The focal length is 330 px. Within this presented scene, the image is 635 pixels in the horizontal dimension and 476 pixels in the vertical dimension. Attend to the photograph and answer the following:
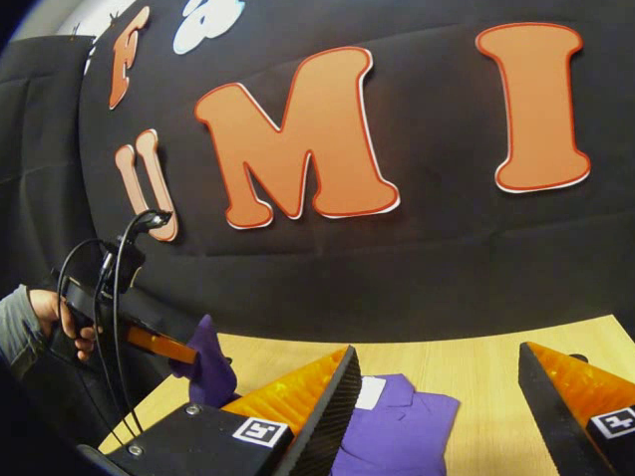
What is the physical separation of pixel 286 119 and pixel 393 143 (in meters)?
0.179

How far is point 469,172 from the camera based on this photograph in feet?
1.385

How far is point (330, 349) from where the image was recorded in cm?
75.5

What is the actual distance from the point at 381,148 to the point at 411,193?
92 millimetres

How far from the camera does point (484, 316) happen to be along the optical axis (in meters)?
0.572

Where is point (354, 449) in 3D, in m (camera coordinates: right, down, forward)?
(0.020, 0.392, 0.420)

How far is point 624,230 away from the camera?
359mm

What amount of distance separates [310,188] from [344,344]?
0.460 metres

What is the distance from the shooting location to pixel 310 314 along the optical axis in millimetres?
728

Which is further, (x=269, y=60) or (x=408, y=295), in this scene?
(x=408, y=295)

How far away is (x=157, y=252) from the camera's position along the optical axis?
2.730 ft

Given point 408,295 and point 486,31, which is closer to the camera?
point 486,31

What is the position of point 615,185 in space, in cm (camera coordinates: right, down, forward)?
(45.6, -8.9, 33.3)

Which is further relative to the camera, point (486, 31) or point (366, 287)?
point (366, 287)

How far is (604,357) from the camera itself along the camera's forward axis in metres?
0.376

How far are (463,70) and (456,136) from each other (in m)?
0.113

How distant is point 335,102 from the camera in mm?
440

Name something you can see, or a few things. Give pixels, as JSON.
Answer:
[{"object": "garment", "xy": [397, 465]}, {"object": "purple sleeve", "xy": [212, 366]}]
